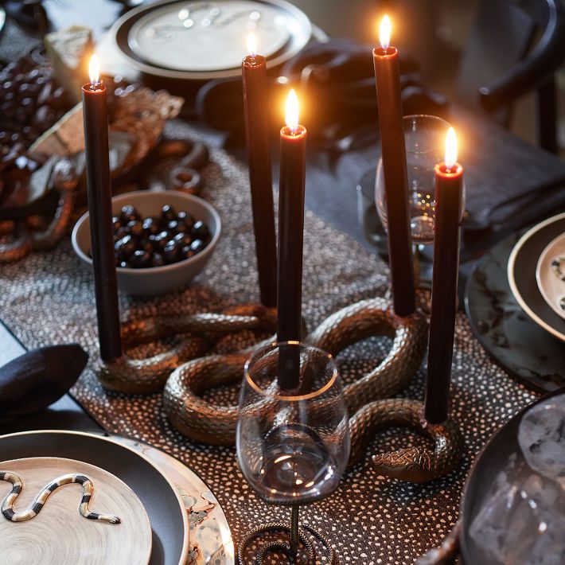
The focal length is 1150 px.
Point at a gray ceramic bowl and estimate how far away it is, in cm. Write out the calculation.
Location: (164, 273)
Edge pixels: (79, 257), (220, 228)
Apparent size = sqrt((220 - 79)^2 + (257 - 228)^2) = 144 px
Real size: about 15.4 cm
Depth = focal length * real size / apparent size = 1150 * 15.4 / 144 = 123.0 cm
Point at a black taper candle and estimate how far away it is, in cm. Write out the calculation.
Location: (101, 218)
Edge pixels: (91, 79), (111, 359)
Apparent size = sqrt((111 - 91)^2 + (359 - 79)^2) = 281 px
Real size: about 25.7 cm
Depth = focal length * real size / apparent size = 1150 * 25.7 / 281 = 105.2 cm
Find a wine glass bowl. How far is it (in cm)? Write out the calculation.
Location: (292, 424)
Edge pixels: (289, 341), (294, 504)
Apparent size = sqrt((294 - 289)^2 + (504 - 341)^2) = 163 px
Real size: about 12.9 cm
Depth = focal length * real size / apparent size = 1150 * 12.9 / 163 = 91.0 cm
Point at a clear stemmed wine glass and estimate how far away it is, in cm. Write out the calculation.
Location: (418, 181)
Edge pixels: (418, 286), (422, 114)
Apparent size = sqrt((422 - 418)^2 + (286 - 114)^2) = 172 px
Real size: about 16.8 cm
Depth = focal length * real size / apparent size = 1150 * 16.8 / 172 = 112.3 cm
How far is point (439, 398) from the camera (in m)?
1.017
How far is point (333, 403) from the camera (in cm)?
88.4
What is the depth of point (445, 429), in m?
1.027
